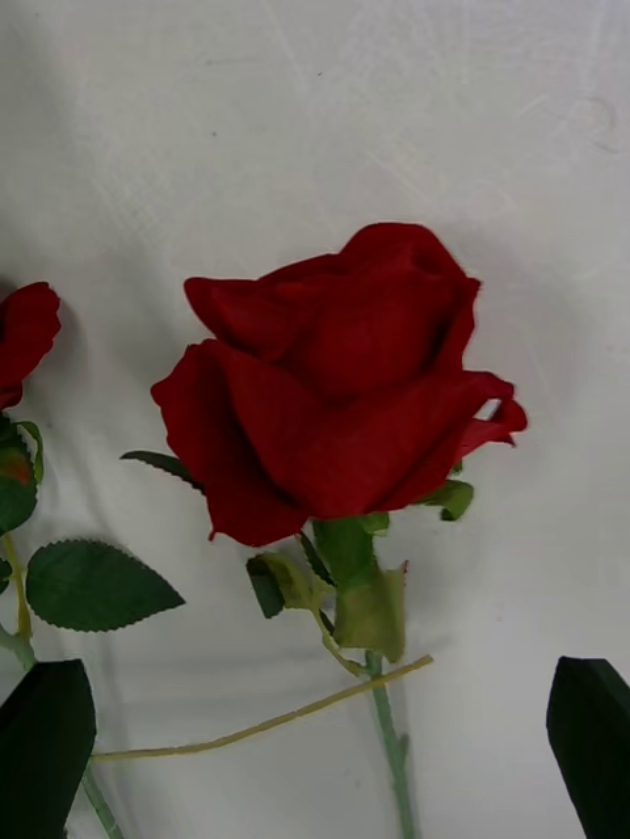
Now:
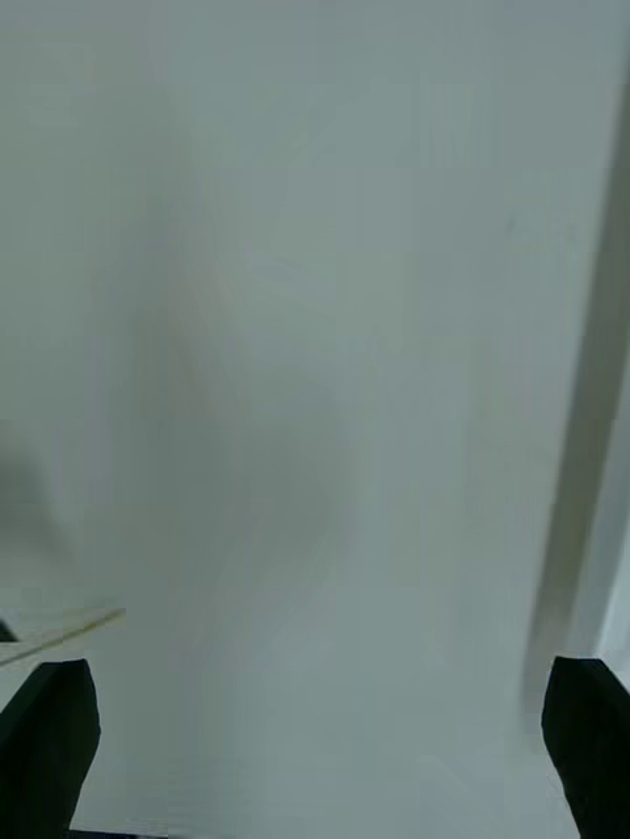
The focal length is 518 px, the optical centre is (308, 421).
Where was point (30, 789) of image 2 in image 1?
on the gripper
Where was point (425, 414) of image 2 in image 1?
out of view
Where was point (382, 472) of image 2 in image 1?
out of view
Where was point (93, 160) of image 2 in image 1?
out of view
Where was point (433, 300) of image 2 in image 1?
out of view
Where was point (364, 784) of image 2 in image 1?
out of view
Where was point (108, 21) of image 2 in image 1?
out of view
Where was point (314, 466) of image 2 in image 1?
out of view
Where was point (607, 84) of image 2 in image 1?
out of view
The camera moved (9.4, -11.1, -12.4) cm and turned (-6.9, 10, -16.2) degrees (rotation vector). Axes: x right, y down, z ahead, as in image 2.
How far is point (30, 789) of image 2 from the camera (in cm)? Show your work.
Match in image 1: it moves with the camera, so can't triangulate
Estimated depth ≈ 7.9 cm
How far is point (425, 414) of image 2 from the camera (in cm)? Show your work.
Match in image 1: out of view, so can't triangulate
Estimated depth ≈ 22.5 cm
